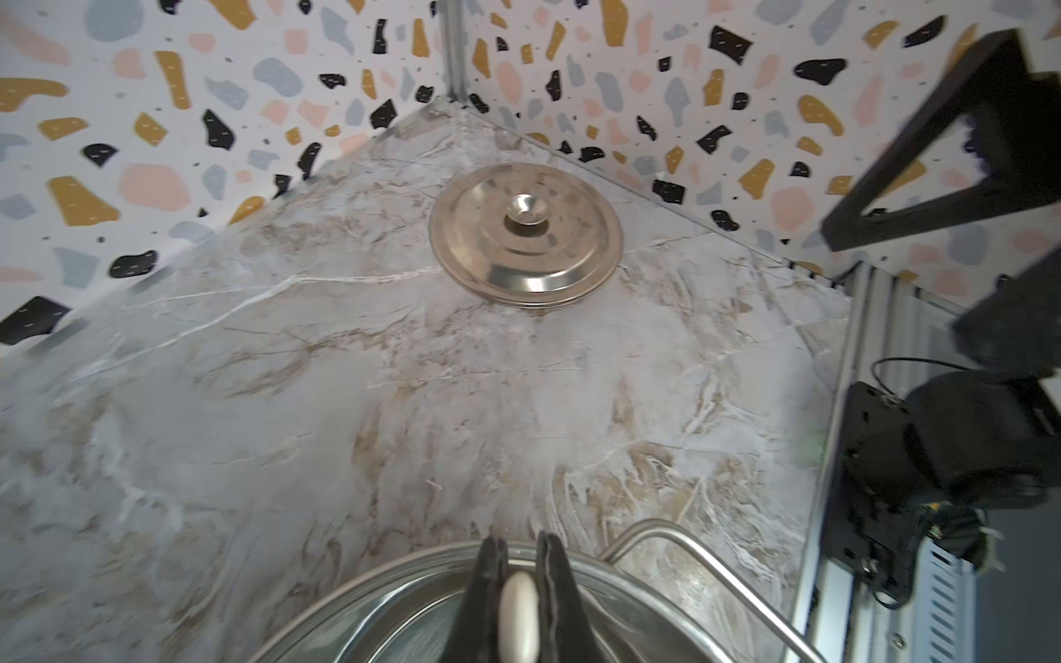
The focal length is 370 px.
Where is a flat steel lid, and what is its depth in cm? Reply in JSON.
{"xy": [525, 241], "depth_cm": 47.6}
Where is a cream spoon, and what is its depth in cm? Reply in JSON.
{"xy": [519, 602], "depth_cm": 7.7}
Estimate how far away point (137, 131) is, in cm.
38.0
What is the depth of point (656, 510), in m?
0.341
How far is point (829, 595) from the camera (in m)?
0.321
